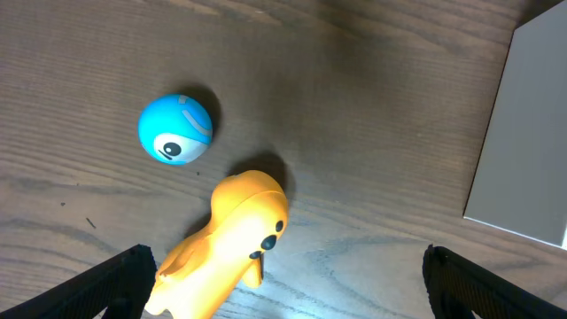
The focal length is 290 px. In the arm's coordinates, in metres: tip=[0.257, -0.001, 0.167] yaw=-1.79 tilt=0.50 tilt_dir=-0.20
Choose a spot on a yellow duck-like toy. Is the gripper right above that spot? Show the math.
Yellow duck-like toy: pixel (213, 260)
Spot straight below the gripper: (285, 210)
Gap right in the picture ≈ -0.051 m
Gap up in the picture ≈ -0.036 m
Picture right, in the arm's axes = (cos(yaw), sin(yaw)) = (cos(-1.79), sin(-1.79)) = (-0.217, -0.976)
Picture up, in the arm's axes = (-sin(yaw), cos(yaw)) = (0.976, -0.217)
Move = gap right × picture right + gap up × picture up = -0.051 × (-0.217, -0.976) + (-0.036) × (0.976, -0.217) = (-0.024, 0.058) m
New position = tip + move = (0.257, -0.001) + (-0.024, 0.058) = (0.233, 0.057) m
Distance to move = √((-0.024)² + 0.058²) = 0.063 m
Lined up (within 0.02 m)? 0.063 ≥ 0.02, so no
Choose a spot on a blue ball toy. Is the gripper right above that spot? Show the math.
Blue ball toy: pixel (174, 123)
Spot straight below the gripper: (285, 210)
Gap right in the picture ≈ -0.085 m
Gap up in the picture ≈ 0.065 m
Picture right, in the arm's axes = (cos(yaw), sin(yaw)) = (cos(-1.79), sin(-1.79)) = (-0.217, -0.976)
Picture up, in the arm's axes = (-sin(yaw), cos(yaw)) = (0.976, -0.217)
Move = gap right × picture right + gap up × picture up = -0.085 × (-0.217, -0.976) + 0.065 × (0.976, -0.217) = (0.082, 0.069) m
New position = tip + move = (0.257, -0.001) + (0.082, 0.069) = (0.339, 0.068) m
Distance to move = √(0.082² + 0.069²) = 0.107 m
Lined up (within 0.02 m)? 0.107 ≥ 0.02, so no
